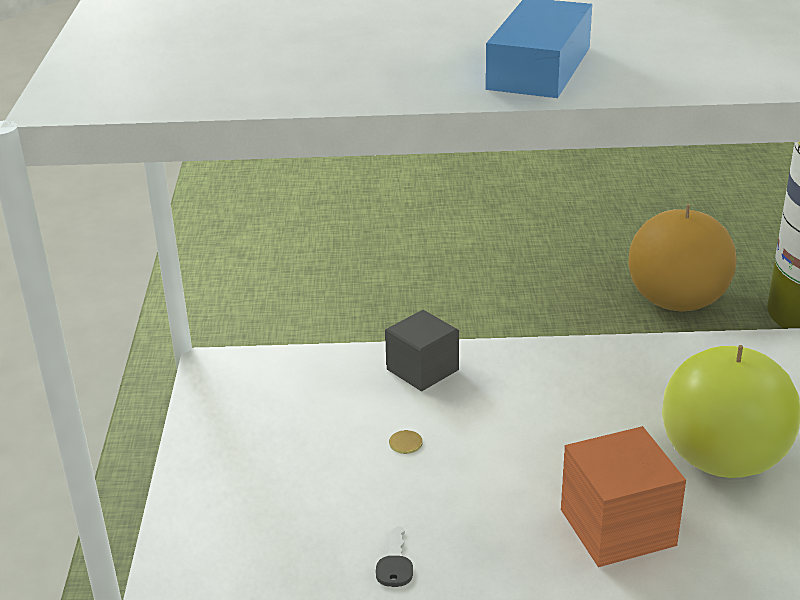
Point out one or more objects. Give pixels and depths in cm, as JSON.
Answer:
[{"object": "key", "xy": [394, 563], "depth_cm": 62.8}, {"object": "cube", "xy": [422, 350], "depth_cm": 74.0}]

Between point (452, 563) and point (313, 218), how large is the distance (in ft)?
1.394

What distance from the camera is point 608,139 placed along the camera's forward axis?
0.454 m

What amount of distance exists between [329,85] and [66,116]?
10.2cm

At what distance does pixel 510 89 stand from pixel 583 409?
32.3 cm

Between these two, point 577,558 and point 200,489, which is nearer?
point 577,558

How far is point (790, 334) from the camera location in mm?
800

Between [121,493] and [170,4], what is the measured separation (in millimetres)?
301

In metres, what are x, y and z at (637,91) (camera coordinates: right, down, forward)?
(0.092, -0.081, 0.459)

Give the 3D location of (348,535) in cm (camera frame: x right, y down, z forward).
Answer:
(-2.8, 12.9, 65.1)

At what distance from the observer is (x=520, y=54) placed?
452mm

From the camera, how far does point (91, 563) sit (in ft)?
1.844

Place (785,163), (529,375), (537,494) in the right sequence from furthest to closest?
(785,163)
(529,375)
(537,494)

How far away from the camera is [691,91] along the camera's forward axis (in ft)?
1.503

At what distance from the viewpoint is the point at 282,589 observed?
2.029ft

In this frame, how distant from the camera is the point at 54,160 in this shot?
1.491ft

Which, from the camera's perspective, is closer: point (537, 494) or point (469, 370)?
point (537, 494)

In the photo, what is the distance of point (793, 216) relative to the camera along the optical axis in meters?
0.796
